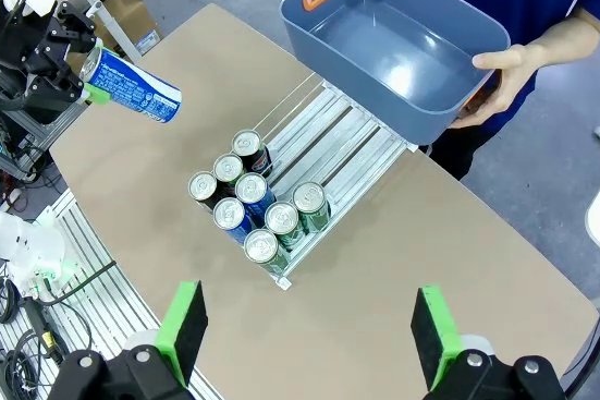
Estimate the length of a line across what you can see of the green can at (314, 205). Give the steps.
Real size ≈ 4.4 cm
Edge pixels: (299, 211), (326, 201)
Size in pixels = √((326 − 299)² + (211 − 201)²) = 29 px
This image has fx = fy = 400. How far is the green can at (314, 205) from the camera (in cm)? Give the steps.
Depth = focal length × real size / size in pixels = 400 × 4.4 / 29 = 60.7 cm
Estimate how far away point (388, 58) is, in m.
0.574
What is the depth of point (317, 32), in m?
0.609
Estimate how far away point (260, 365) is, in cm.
64.9
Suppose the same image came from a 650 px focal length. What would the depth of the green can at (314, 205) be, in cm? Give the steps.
Depth = focal length × real size / size in pixels = 650 × 4.4 / 29 = 98.6 cm
